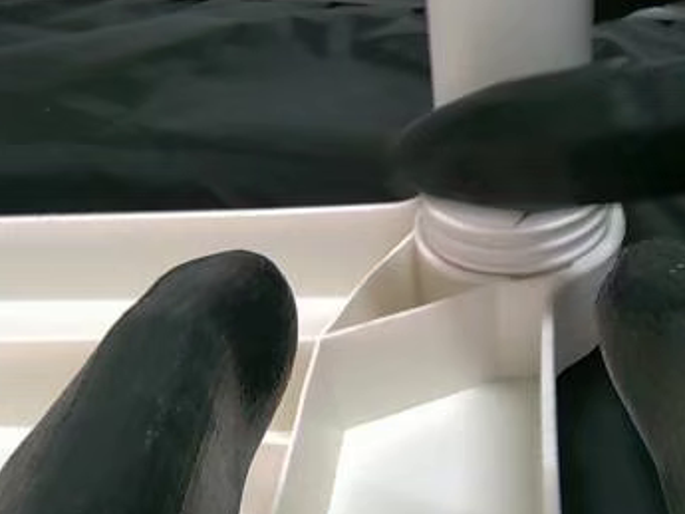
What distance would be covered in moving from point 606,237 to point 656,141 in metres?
0.039

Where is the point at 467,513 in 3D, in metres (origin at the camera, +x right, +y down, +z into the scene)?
(0.025, 0.051, 0.162)

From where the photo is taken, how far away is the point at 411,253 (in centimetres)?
19.0

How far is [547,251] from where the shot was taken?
168 mm

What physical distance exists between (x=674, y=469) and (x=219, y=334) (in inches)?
1.84

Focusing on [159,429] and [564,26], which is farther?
[564,26]

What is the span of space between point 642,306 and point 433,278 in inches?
3.95

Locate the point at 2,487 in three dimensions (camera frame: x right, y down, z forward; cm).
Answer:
(-2.6, 1.7, 6.2)

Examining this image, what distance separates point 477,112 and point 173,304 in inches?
3.48

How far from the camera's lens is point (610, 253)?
0.573 ft

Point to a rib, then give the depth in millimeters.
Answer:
(517,362), 184 millimeters

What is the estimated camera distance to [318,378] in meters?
0.174

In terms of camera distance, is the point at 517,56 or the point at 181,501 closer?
the point at 181,501

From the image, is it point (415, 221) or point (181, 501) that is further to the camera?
point (415, 221)

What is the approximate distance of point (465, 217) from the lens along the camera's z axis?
0.559 ft

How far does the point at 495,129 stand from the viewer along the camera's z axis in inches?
5.85

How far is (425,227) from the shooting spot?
181mm

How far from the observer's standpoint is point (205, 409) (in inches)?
2.69
